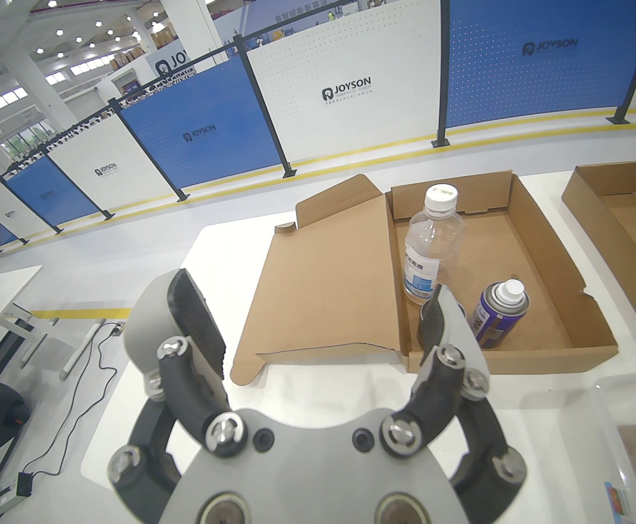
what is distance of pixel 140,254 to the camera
7.5ft.
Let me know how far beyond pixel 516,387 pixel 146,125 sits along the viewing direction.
6.7ft.
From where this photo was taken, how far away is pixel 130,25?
9.0ft.
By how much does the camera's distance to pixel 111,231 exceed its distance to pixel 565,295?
8.5ft.
